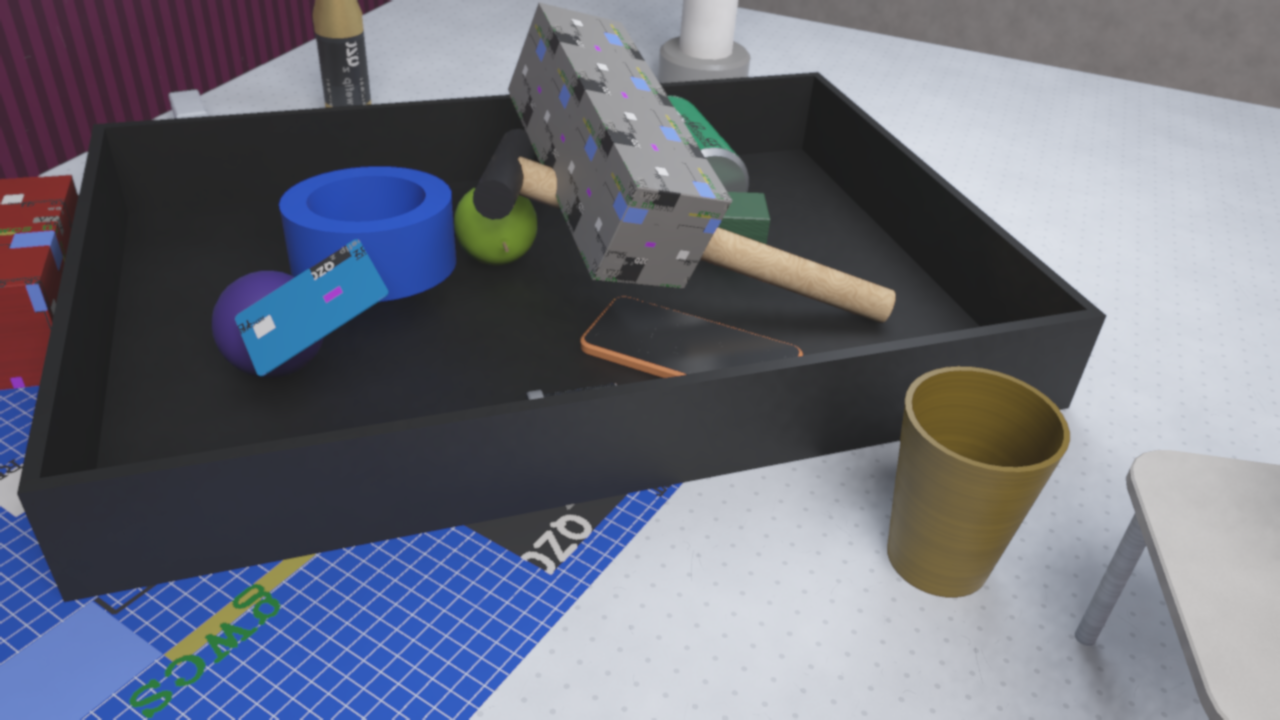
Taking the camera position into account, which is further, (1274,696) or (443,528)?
(443,528)

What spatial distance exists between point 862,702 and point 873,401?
187mm

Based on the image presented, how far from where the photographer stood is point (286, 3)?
1269mm

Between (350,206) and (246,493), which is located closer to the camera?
(246,493)

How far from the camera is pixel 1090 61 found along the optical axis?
117.37 inches

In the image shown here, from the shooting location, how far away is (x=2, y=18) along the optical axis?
0.924 m

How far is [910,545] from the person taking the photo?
0.526 m

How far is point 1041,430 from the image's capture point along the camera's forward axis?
51.3cm

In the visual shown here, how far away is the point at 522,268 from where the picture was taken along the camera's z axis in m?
0.764

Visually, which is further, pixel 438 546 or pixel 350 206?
pixel 350 206

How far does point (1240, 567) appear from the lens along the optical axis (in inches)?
15.99

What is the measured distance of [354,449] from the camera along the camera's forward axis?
1.646 feet

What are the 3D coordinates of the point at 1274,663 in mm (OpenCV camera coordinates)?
(231, 110, 369)

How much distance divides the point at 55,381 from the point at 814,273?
0.467 m

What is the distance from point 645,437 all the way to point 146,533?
25.5cm

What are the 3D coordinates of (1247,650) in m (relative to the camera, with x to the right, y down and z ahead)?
(0.223, 0.107, 0.373)

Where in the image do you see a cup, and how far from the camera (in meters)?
(960, 494), 0.483 meters

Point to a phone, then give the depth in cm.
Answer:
[674,341], 68.7 cm

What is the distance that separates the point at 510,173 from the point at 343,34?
0.350 metres
